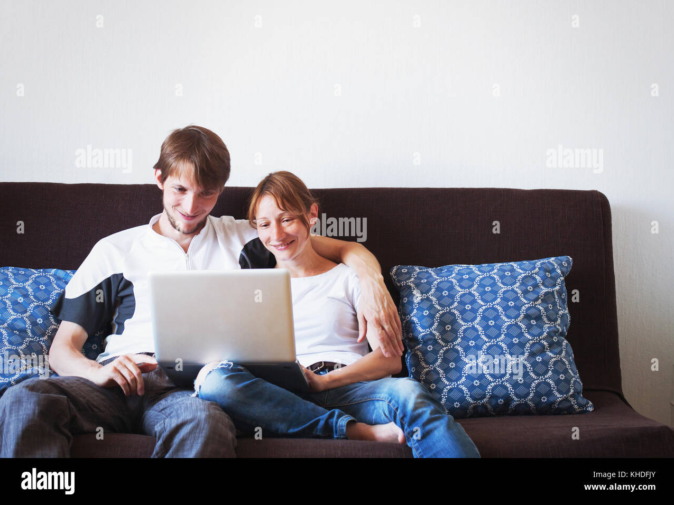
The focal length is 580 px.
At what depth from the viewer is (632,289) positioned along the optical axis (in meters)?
2.19

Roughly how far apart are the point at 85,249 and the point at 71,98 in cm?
69

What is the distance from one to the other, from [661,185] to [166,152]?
1778 mm

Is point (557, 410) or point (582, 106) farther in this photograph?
point (582, 106)

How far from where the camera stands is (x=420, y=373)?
1.70 m

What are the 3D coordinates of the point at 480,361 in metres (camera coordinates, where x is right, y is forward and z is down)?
(0.41, 1.65, 0.31)

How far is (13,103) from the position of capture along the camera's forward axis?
224 centimetres

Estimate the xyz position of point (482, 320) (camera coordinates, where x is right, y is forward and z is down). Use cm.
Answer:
(43, 169, 20)

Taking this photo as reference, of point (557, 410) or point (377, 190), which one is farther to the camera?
point (377, 190)

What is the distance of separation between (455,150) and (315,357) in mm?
1019

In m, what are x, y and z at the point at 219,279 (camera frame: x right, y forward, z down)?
(-0.27, 1.32, 0.06)

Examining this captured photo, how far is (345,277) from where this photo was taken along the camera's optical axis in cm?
174

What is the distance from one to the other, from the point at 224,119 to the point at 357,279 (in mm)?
907

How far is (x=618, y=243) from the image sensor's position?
7.20 feet

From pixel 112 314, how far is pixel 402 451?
3.23 feet

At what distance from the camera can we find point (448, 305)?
173cm

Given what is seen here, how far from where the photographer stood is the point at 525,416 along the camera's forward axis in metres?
1.64

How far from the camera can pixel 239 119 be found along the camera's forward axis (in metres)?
2.22

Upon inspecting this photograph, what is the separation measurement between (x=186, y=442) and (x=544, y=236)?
1.30 metres

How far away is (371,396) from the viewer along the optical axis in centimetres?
147
